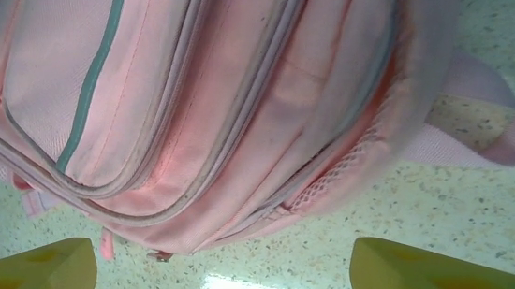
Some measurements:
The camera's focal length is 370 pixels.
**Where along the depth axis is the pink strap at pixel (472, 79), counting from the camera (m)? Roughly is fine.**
0.19 m.

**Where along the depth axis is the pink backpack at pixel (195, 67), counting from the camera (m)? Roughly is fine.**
0.17 m.

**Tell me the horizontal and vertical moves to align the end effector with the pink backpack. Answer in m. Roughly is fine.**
0.01 m to the left and 0.02 m up.

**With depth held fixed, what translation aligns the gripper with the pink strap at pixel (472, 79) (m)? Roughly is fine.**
0.13 m to the right and 0.01 m up.

